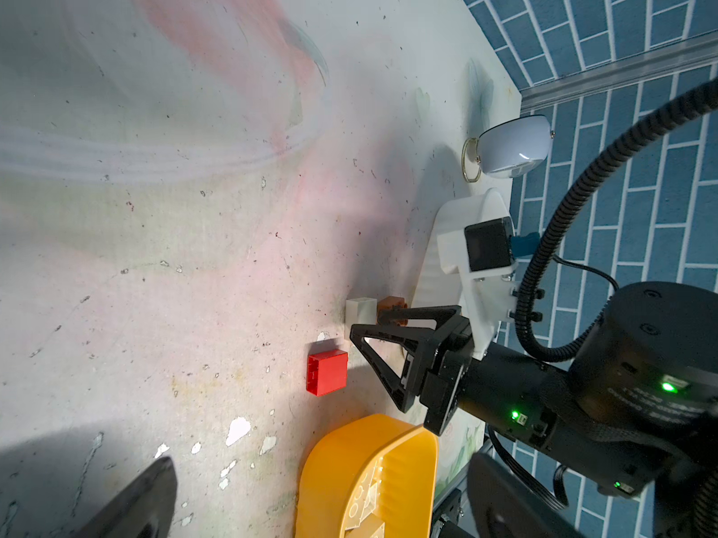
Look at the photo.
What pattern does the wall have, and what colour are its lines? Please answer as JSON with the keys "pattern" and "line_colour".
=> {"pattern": "rectangular tiles or bricks", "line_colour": "white"}
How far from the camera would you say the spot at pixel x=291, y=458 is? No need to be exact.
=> 0.26 meters
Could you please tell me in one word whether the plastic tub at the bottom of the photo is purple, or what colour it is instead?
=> Yellow
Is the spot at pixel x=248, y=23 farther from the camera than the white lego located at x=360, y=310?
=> no
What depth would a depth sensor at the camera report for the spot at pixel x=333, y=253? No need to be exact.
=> 0.28 meters
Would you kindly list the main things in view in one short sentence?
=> In view are a black robot arm with a gripper, a few small blocks, an open tub with pieces inside, a white mug-like cup, a white device and a tiled wall.
